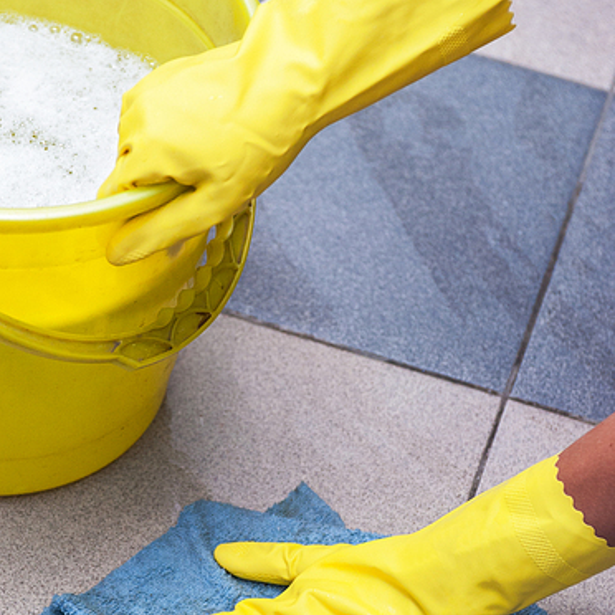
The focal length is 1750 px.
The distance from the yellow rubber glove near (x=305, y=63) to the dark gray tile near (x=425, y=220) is 357 millimeters.
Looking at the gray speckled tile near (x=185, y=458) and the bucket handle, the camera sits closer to the bucket handle.
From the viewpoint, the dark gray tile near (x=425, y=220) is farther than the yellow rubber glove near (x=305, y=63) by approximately 338 millimeters.
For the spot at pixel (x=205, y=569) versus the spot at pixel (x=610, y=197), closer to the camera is the spot at pixel (x=205, y=569).
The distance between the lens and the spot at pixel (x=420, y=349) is 1160 millimeters.
